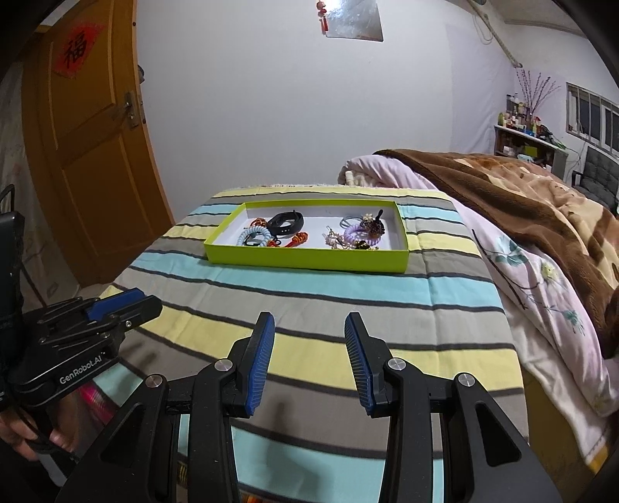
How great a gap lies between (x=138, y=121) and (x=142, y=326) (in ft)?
3.265

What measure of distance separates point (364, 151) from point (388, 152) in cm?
75.3

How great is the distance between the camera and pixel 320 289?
0.271 m

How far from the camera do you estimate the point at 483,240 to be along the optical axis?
1.269 feet

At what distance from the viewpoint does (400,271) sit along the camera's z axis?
0.903 feet

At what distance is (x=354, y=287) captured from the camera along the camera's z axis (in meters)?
0.268

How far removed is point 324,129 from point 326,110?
11.9 centimetres

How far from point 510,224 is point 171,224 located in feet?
4.391

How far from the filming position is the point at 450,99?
126.5 cm

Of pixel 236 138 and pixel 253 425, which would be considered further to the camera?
pixel 236 138

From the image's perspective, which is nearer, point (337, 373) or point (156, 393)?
point (156, 393)

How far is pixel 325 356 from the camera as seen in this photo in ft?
0.657

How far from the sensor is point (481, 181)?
53.6cm

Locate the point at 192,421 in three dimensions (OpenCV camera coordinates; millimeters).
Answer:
(-33, 47, 51)

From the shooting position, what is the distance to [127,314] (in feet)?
0.432

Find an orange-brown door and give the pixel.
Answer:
[92,154]

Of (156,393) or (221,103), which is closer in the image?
(156,393)

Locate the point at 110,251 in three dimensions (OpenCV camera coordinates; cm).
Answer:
(-117.1, -4.9, 105.5)
